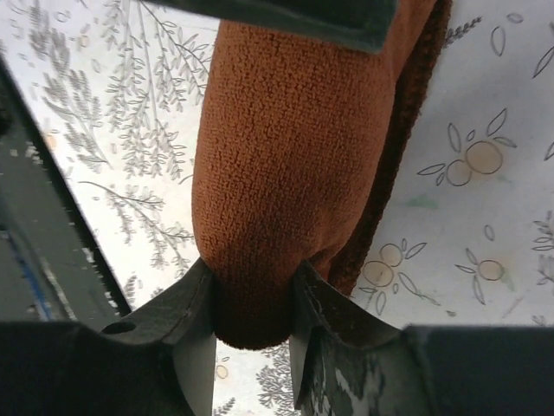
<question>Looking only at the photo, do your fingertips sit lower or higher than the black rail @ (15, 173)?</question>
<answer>lower</answer>
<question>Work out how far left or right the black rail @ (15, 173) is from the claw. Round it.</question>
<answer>16 centimeters to the left</answer>
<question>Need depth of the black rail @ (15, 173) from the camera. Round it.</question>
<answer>25 centimeters</answer>
